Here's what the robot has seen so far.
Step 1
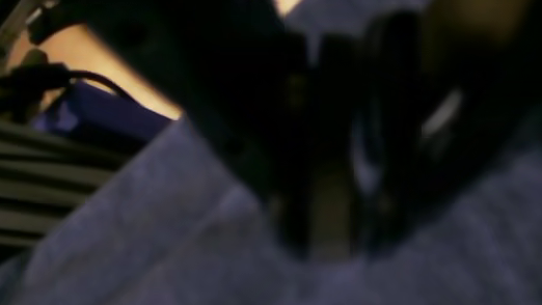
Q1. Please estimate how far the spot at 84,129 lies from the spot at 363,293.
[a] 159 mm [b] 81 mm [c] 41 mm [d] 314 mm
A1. [d]

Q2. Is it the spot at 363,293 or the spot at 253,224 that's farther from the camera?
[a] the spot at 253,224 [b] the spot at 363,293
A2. [a]

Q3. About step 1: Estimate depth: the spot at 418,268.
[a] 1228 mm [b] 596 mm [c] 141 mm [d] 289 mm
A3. [c]

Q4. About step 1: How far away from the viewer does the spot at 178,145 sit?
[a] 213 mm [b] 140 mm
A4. [a]

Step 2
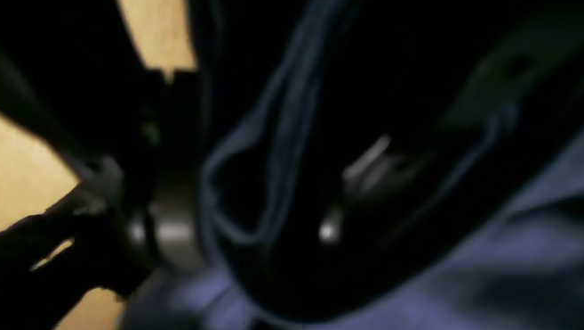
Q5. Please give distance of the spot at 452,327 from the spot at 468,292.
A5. 13 mm.

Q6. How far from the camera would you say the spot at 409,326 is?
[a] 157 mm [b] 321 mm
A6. [a]

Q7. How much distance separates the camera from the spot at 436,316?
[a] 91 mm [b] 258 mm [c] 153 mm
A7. [c]

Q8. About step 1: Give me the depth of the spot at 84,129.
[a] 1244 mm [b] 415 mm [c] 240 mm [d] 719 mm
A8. [b]

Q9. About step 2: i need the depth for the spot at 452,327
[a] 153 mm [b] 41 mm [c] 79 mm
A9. [a]

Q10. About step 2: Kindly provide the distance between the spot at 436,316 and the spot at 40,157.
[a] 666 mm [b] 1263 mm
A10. [b]

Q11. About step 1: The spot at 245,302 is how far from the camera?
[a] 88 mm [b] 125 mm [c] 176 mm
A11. [c]

